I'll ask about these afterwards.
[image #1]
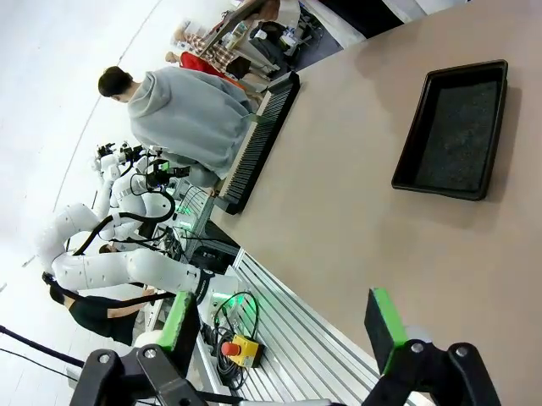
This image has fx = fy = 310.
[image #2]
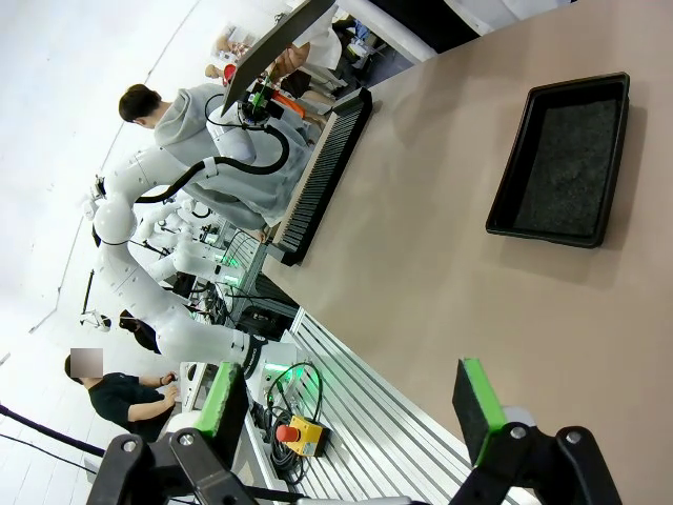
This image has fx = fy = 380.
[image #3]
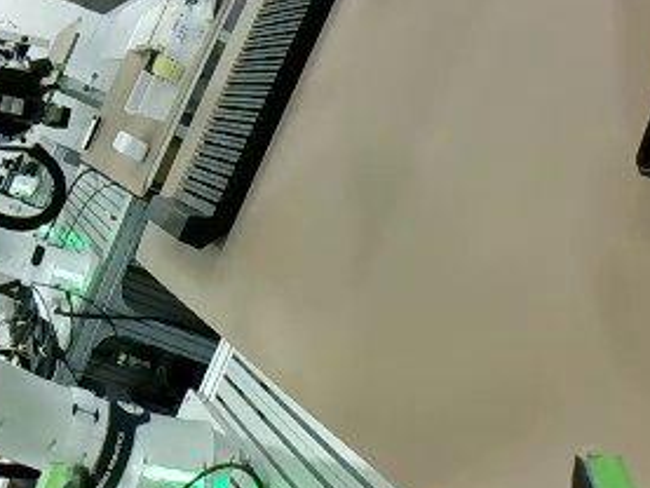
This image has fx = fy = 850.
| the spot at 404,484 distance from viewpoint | 0.482 meters |
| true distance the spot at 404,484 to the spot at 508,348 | 0.104 meters |
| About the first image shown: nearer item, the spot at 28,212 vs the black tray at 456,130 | The black tray at 456,130 |
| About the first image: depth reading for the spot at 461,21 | 0.372 meters |
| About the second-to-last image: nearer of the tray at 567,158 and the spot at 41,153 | The tray at 567,158 |
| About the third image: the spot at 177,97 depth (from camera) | 1.984 meters |
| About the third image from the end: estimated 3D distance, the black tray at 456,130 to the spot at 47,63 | 5.621 meters |
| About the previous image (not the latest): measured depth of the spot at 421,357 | 0.428 meters |
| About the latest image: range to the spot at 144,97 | 1.994 meters |
